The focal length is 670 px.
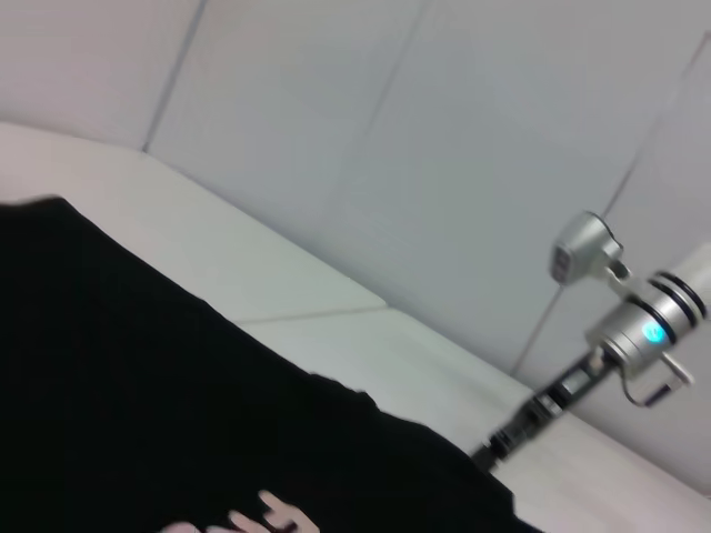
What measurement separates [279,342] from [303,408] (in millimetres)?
127

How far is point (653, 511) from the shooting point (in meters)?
0.686

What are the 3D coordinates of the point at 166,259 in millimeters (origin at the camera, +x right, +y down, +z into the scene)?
(-201, -12, 748)

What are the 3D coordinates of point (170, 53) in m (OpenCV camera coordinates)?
(-0.290, -0.353, 1.112)

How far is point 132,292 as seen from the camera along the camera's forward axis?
0.618 metres

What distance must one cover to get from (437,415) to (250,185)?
0.568 meters

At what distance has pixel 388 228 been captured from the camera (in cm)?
99.0

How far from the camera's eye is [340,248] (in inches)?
40.50

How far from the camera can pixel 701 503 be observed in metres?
0.771

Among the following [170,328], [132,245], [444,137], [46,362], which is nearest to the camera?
[46,362]

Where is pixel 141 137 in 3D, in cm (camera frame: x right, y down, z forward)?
(-35.0, -22.5, 115.4)

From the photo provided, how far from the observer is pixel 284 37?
1.048 m

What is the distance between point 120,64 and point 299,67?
281mm

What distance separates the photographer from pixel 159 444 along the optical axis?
42.5 cm

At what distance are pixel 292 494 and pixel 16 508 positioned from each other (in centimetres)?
16.7

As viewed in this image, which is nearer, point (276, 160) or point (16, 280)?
point (16, 280)

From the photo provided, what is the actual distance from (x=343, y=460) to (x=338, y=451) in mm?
11

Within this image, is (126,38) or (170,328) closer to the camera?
(170,328)

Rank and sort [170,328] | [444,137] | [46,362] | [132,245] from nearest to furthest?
1. [46,362]
2. [170,328]
3. [132,245]
4. [444,137]

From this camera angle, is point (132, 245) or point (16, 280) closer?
point (16, 280)

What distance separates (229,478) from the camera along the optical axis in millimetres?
425

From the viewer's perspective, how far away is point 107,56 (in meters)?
1.041

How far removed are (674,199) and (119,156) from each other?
2.660ft
